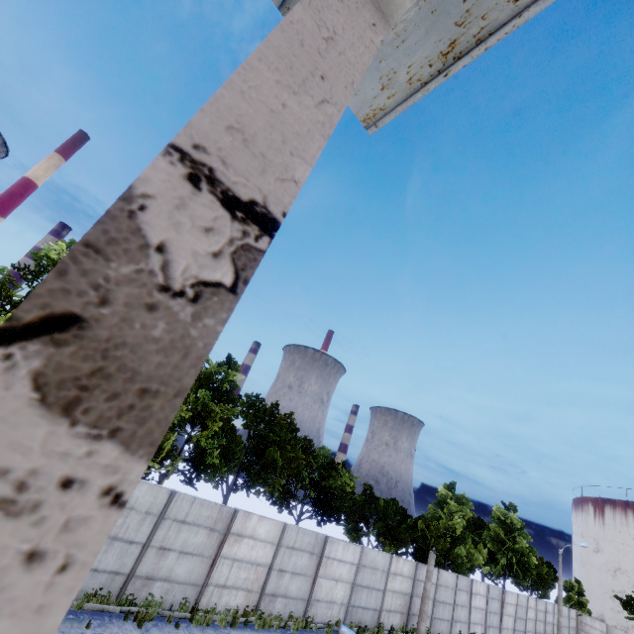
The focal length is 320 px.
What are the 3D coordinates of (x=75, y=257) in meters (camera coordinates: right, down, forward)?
(-0.41, -0.10, 0.54)

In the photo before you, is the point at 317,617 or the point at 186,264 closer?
the point at 186,264

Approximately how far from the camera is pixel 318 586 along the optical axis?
53.0ft

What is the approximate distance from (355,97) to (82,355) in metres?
2.22

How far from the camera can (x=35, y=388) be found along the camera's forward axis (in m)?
0.49

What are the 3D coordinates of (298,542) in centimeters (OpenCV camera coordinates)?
(-91, 1123, 1579)

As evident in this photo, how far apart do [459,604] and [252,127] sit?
34.0 metres

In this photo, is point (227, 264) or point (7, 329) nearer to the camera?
point (7, 329)

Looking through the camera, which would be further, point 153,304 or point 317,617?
point 317,617

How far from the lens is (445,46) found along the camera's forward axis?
5.53ft

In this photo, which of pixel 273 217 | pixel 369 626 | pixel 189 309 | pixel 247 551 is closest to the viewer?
pixel 189 309

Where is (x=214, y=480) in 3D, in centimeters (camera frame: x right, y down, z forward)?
(-544, 870, 1683)

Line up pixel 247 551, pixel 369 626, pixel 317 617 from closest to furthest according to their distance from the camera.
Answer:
pixel 247 551, pixel 317 617, pixel 369 626

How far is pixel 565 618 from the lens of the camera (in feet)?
122

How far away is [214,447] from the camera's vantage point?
654 inches

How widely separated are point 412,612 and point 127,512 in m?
19.9

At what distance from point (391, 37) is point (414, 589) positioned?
91.7ft

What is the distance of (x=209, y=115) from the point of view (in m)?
0.74

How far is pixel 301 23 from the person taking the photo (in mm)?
998

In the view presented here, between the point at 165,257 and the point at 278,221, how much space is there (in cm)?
31

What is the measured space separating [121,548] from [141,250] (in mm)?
14904

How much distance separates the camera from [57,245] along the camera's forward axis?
13.8 meters

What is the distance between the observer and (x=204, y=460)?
15914mm
